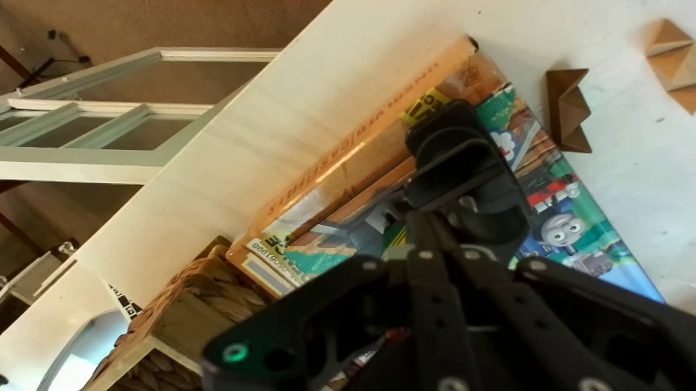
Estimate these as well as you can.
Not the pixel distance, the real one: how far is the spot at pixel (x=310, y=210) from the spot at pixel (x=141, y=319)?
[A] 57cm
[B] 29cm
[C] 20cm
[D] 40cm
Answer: C
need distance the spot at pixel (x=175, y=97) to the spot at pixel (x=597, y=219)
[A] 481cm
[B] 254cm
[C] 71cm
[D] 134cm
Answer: D
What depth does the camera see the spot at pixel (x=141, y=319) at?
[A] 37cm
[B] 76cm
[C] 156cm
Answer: A
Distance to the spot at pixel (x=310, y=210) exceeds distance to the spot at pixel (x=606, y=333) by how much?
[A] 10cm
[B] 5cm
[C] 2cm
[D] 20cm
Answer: D
